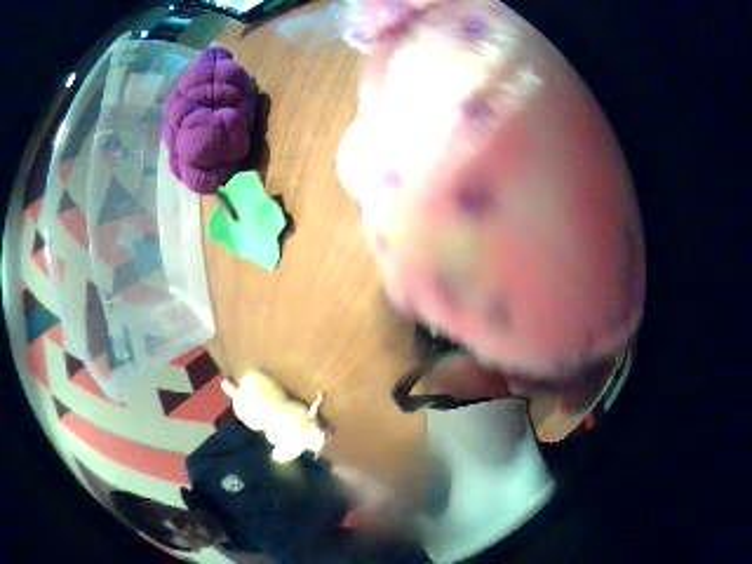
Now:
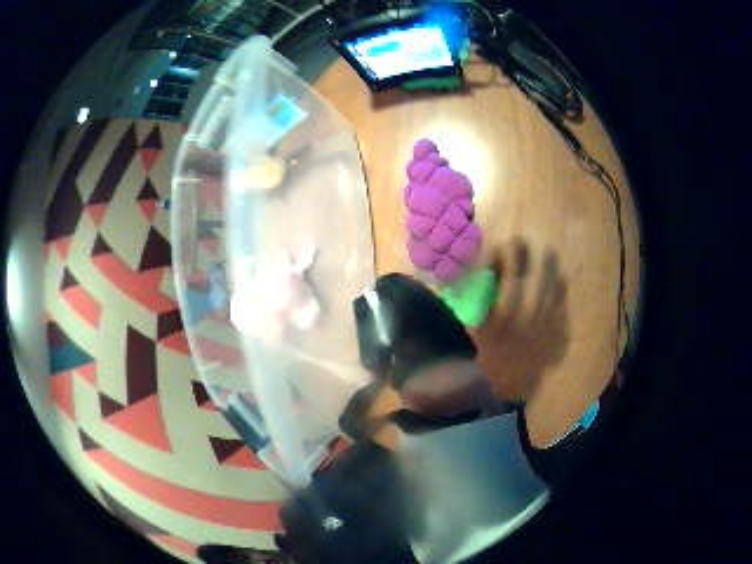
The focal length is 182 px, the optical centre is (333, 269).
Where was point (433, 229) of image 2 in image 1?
[174, 130]
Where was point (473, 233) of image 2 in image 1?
[198, 121]
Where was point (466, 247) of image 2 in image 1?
[190, 141]
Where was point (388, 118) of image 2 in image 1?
[247, 42]
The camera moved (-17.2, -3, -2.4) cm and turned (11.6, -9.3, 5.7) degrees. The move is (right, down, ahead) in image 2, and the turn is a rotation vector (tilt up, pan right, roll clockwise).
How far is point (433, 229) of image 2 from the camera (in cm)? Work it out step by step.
In image 1: (174, 130)
Lens distortion: too large to triangulate
Depth ≈ 12.7 cm
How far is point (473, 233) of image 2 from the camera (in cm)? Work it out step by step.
In image 1: (198, 121)
Lens distortion: too large to triangulate
Depth ≈ 11.4 cm
